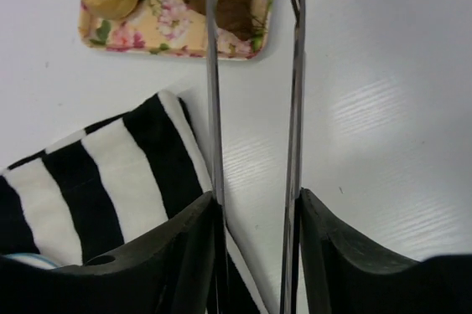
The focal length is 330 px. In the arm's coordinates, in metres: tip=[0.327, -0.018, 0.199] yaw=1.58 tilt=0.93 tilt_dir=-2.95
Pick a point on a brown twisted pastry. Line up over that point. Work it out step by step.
Brown twisted pastry: at (233, 8)
Spot straight below the gripper: (307, 179)
Offset right in the picture ≈ -0.060 m
Offset up in the picture ≈ 0.154 m
Picture right, in the arm's axes = (cos(yaw), sin(yaw)) = (cos(1.58), sin(1.58)) = (-0.009, 1.000)
Picture up, in the arm's axes = (-sin(yaw), cos(yaw)) = (-1.000, -0.009)
Move = offset right · picture right + offset up · picture up = -0.060 · (-0.009, 1.000) + 0.154 · (-1.000, -0.009) = (-0.153, -0.061) m
New position = tip + move = (0.327, -0.018) + (-0.153, -0.061) = (0.174, -0.079) m
Distance to move = √((-0.153)² + (-0.061)²) = 0.165 m
Already lined up (within 0.02 m)? 0.165 ≥ 0.02, so no
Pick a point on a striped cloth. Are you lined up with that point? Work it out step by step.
Striped cloth: at (77, 199)
Spot straight below the gripper: (307, 179)
Offset right in the picture ≈ -0.255 m
Offset up in the picture ≈ -0.024 m
Picture right, in the arm's axes = (cos(yaw), sin(yaw)) = (cos(1.58), sin(1.58)) = (-0.009, 1.000)
Picture up, in the arm's axes = (-sin(yaw), cos(yaw)) = (-1.000, -0.009)
Move = offset right · picture right + offset up · picture up = -0.255 · (-0.009, 1.000) + (-0.024) · (-1.000, -0.009) = (0.026, -0.255) m
New position = tip + move = (0.327, -0.018) + (0.026, -0.255) = (0.353, -0.273) m
Distance to move = √(0.026² + (-0.255)²) = 0.256 m
Lined up (within 0.02 m)? 0.256 ≥ 0.02, so no
